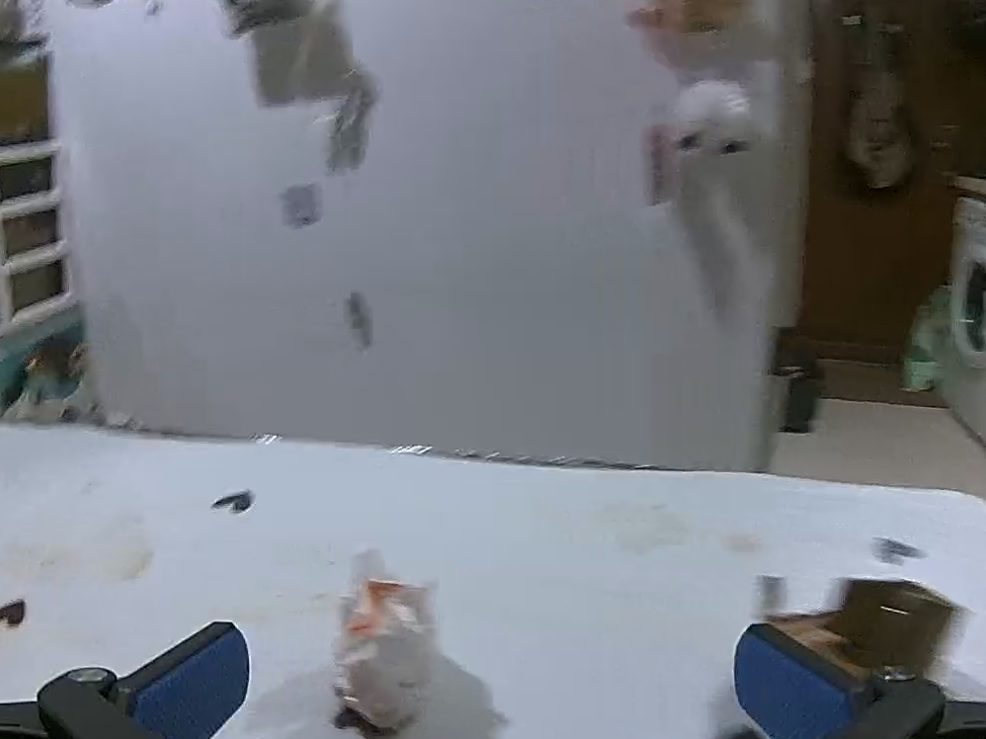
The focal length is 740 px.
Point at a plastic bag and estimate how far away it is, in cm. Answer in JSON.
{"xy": [385, 649], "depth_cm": 26.9}
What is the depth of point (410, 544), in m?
0.423
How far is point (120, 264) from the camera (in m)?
1.100
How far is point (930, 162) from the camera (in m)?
2.449
